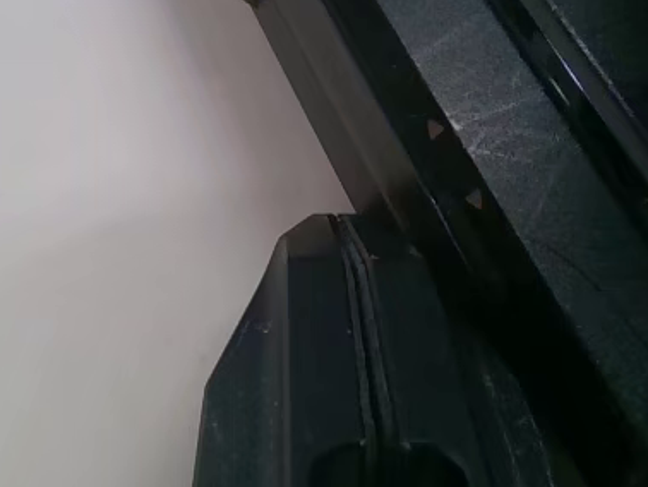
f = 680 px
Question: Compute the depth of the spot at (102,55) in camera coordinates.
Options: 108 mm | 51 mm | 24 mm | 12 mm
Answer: 108 mm

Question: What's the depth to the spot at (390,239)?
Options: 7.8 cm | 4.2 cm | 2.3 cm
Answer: 7.8 cm

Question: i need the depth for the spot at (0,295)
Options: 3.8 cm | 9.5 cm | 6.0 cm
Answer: 9.5 cm

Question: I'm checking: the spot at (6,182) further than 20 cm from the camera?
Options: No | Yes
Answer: No

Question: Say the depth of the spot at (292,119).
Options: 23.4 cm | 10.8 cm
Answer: 10.8 cm

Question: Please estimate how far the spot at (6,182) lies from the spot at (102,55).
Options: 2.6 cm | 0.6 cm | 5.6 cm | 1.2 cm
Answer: 2.6 cm

